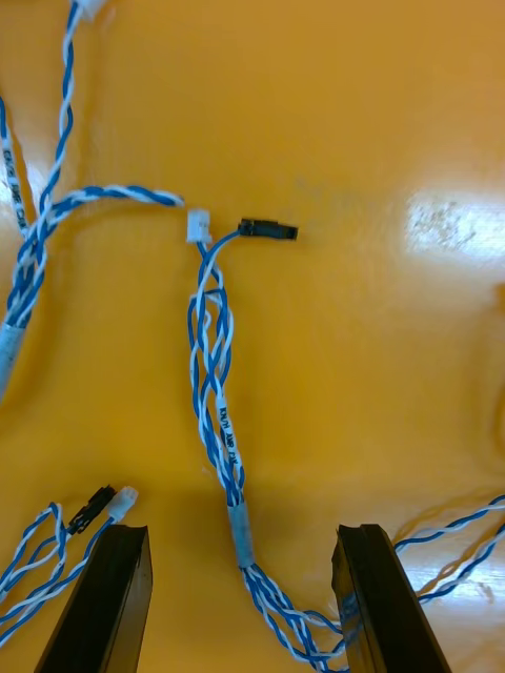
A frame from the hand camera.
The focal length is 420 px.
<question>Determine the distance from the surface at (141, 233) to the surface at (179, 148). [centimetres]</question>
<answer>2.3 centimetres.</answer>
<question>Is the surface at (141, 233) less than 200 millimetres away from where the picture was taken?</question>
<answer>Yes.</answer>
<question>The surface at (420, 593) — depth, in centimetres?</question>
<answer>13.3 centimetres.</answer>
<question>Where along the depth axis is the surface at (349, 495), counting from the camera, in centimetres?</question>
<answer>12.5 centimetres.</answer>
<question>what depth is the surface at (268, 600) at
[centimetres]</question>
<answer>12.8 centimetres.</answer>
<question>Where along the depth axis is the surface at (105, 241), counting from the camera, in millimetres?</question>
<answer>108 millimetres.</answer>
